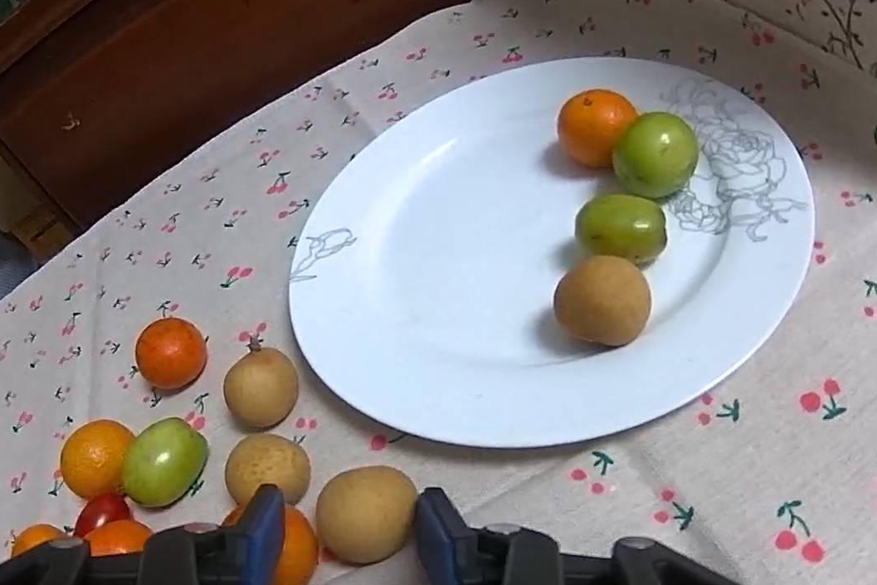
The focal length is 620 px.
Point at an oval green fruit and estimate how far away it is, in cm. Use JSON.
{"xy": [625, 226], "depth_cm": 17.9}
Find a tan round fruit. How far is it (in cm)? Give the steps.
Position in the image: (366, 508)
Endpoints: (355, 564), (371, 466)
Apparent span = √((371 − 355)² + (564 − 466)²) = 99 px
Real span ≈ 2.9 cm
Distance = focal length × real span ÷ apparent span = 620 × 2.9 ÷ 99 = 18.2 cm
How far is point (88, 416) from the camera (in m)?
0.290
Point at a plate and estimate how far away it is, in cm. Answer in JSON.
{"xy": [436, 249], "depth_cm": 24.2}
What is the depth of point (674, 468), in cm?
14.9
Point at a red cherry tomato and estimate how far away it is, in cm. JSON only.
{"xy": [108, 508], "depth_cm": 22.4}
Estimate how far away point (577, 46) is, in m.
0.297
